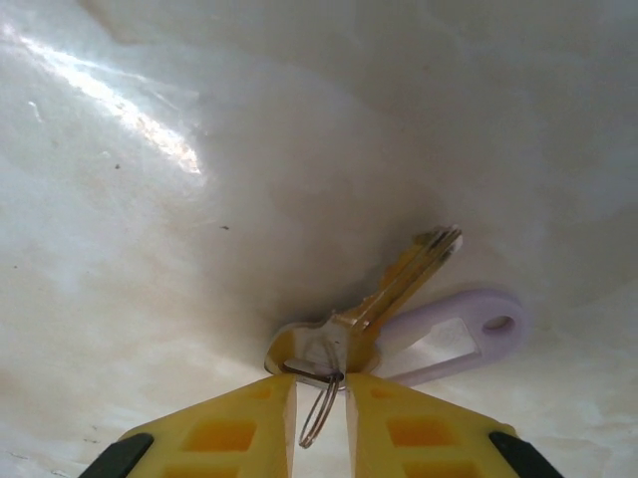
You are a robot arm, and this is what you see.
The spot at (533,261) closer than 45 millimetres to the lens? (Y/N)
N
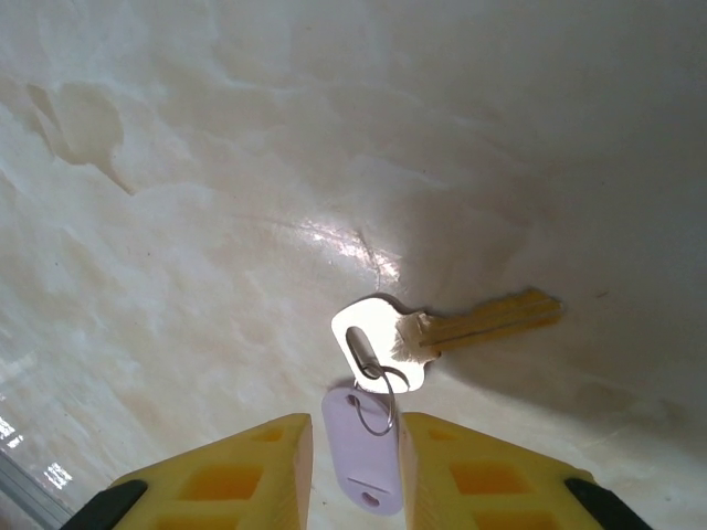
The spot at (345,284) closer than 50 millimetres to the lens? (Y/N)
N
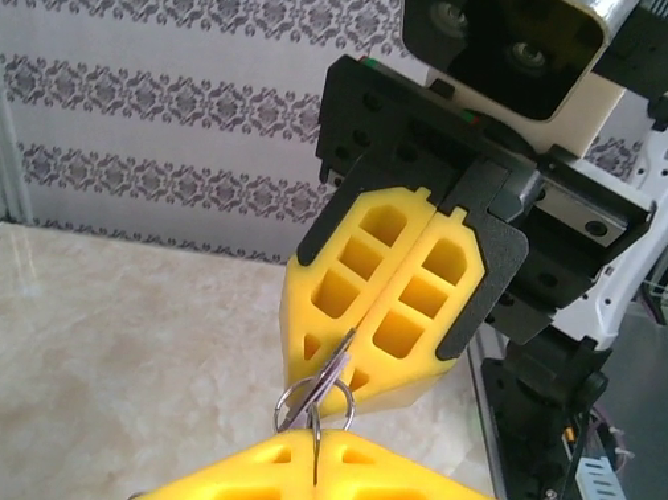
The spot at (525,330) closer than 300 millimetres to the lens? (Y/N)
Y
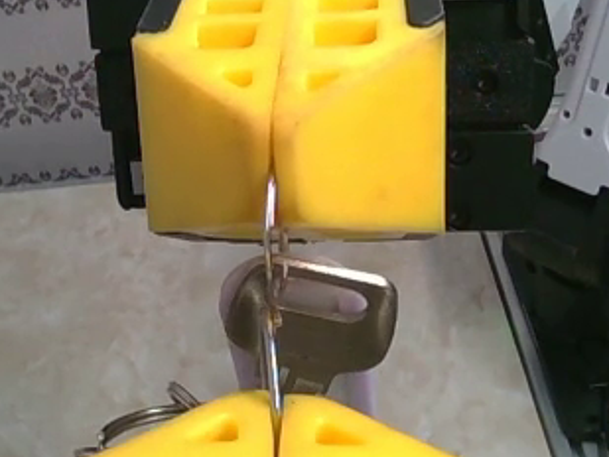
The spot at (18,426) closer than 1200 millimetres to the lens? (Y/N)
Y
